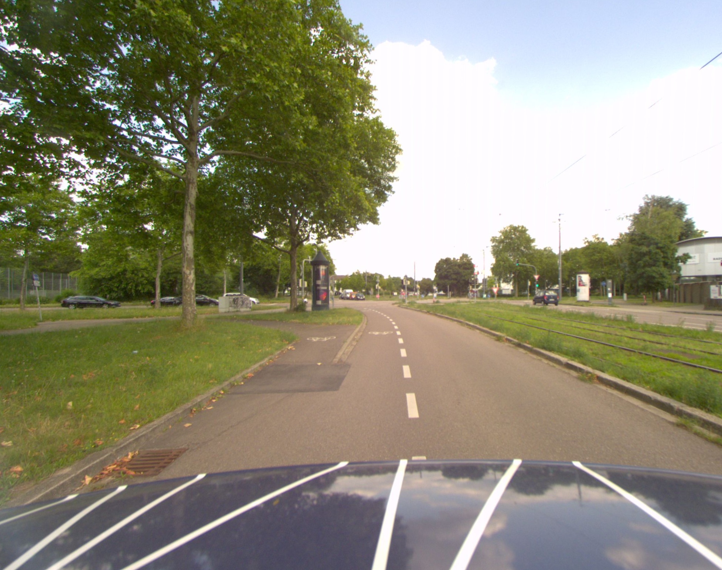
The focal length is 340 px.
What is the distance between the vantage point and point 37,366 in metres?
7.50

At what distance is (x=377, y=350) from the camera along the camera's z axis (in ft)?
31.5

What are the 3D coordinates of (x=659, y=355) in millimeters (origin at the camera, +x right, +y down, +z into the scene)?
(7452, 1762, 7435)

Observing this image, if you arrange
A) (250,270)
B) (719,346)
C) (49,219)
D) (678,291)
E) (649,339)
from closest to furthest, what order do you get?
(719,346)
(649,339)
(49,219)
(678,291)
(250,270)

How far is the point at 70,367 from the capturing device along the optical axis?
741 cm

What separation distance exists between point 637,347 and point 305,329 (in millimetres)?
11914

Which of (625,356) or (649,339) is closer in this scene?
(625,356)

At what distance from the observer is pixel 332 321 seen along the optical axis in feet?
56.7

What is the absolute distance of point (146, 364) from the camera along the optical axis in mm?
7409

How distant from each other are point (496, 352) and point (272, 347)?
5998mm

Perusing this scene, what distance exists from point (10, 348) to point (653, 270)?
1736 inches

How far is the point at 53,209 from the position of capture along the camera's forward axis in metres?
32.3

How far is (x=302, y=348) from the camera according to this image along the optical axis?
10035 mm

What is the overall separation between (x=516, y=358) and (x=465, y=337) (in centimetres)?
359

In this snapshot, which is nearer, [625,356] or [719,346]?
[625,356]

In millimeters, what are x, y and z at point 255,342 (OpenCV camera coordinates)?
(-2992, 1689, 10357)

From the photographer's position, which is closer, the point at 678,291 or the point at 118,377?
the point at 118,377

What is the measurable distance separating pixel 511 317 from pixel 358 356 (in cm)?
1407

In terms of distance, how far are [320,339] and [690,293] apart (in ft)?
144

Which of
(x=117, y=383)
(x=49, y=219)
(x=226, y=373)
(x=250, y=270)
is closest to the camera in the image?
(x=117, y=383)

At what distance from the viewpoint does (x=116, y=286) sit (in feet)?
179

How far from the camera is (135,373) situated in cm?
684

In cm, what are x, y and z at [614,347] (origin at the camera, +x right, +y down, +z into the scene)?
(727, 179, 869)
